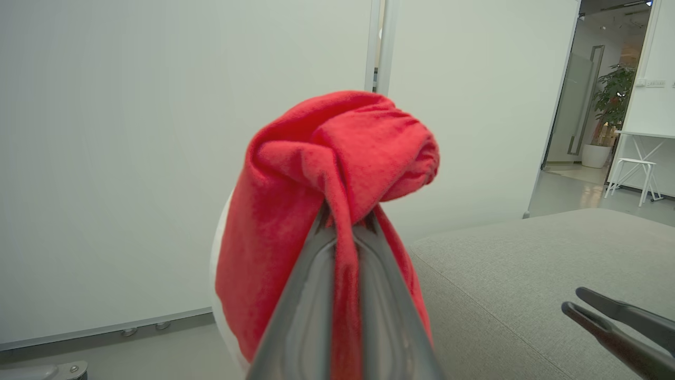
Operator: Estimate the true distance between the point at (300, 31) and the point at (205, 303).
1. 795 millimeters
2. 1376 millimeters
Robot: 1
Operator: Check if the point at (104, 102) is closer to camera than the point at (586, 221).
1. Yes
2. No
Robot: 1
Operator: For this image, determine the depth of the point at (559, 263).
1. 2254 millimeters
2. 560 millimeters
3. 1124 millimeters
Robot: 2
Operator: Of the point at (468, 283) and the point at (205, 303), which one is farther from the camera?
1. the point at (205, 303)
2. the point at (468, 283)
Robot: 1
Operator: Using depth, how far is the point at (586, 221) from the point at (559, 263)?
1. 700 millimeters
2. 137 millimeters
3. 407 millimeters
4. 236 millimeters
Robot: 3
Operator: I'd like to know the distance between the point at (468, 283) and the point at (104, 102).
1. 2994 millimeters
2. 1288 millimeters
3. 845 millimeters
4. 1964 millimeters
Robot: 3
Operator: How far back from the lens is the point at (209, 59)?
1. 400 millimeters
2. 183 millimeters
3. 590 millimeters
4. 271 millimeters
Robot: 3
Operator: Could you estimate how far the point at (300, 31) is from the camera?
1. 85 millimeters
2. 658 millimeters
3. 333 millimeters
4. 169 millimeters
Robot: 2
